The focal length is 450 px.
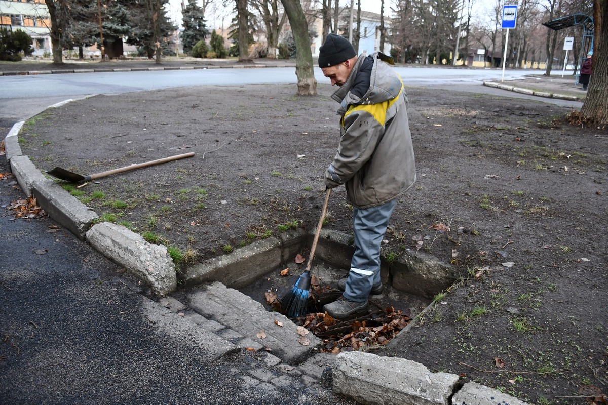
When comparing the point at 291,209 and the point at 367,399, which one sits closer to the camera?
the point at 367,399

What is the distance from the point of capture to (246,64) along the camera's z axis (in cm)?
3098

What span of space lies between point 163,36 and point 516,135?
33.8 metres

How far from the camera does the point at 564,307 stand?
2.98m

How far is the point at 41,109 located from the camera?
10578 millimetres

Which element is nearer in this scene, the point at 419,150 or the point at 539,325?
the point at 539,325

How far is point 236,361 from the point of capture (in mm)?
2717

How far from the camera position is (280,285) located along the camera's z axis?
4.28 metres

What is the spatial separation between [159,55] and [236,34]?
1975cm

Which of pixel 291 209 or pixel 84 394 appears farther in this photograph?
pixel 291 209

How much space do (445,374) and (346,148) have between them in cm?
160

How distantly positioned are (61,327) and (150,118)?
23.3 ft

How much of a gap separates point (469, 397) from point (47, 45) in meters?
70.3

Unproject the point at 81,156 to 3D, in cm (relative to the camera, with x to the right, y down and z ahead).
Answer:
(-309, -64, 627)

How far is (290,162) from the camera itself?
639cm

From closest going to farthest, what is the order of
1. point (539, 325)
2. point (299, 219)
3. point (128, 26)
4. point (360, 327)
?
1. point (539, 325)
2. point (360, 327)
3. point (299, 219)
4. point (128, 26)

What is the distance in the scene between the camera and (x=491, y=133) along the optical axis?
8.29m

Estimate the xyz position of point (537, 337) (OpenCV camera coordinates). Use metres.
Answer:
(1.41, 0.81, 2.72)

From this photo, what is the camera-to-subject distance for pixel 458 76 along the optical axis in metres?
27.7

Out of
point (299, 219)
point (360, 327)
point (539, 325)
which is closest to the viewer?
point (539, 325)

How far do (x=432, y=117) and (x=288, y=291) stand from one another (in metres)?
7.22

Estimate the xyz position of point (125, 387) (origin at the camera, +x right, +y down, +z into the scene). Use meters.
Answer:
(-0.95, 0.99, 2.42)

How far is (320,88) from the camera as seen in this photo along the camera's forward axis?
15328 mm
